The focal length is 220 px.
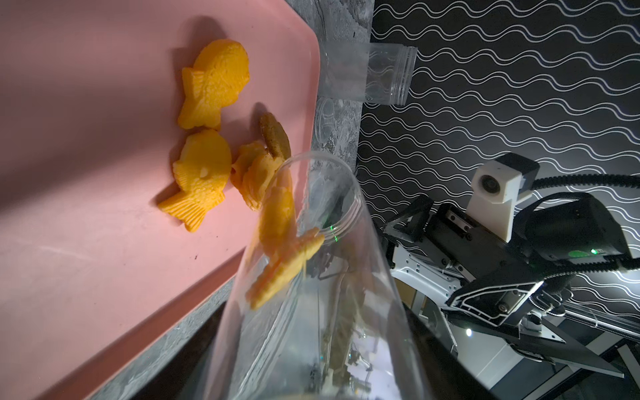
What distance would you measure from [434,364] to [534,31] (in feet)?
2.212

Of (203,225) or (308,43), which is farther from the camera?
(308,43)

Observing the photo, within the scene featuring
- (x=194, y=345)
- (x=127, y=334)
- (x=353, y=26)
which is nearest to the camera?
(x=194, y=345)

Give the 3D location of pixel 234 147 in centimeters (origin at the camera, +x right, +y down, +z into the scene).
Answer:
(-6.3, -3.1, 17.7)

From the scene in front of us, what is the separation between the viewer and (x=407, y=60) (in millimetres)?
262

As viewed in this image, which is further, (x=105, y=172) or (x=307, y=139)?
(x=307, y=139)

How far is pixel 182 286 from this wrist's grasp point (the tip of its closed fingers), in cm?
11.5

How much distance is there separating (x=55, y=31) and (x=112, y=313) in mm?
123

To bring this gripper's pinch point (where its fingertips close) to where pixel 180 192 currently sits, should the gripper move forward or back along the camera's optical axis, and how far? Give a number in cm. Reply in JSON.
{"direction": "forward", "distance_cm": 4.0}

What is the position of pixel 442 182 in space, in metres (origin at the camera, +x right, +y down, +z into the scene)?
(0.377, -0.020, 0.660)

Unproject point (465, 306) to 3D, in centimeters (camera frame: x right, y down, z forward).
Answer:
(16.3, 11.8, 24.2)

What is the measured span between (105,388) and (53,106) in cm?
14.5

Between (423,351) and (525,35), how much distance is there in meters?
0.667

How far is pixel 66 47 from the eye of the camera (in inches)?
3.27

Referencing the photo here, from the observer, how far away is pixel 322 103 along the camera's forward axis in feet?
1.078

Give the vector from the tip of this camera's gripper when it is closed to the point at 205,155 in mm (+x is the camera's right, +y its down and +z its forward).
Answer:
(-67, -70, 42)

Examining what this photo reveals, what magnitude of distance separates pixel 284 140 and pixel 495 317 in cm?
28.1

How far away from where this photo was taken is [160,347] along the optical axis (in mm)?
158

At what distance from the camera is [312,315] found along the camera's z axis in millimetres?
88

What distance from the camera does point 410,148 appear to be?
65.9cm

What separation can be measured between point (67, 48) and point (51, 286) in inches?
3.58

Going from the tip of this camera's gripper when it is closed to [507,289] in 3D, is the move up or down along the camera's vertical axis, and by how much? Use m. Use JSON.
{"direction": "down", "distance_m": 0.043}

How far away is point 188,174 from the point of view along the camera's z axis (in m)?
0.132

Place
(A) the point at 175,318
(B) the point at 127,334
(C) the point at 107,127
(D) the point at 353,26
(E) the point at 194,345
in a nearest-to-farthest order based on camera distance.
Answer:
(E) the point at 194,345 < (C) the point at 107,127 < (B) the point at 127,334 < (A) the point at 175,318 < (D) the point at 353,26

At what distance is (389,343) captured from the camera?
0.257 ft

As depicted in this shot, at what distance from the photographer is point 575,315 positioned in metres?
0.663

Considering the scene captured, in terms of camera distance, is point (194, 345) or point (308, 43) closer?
point (194, 345)
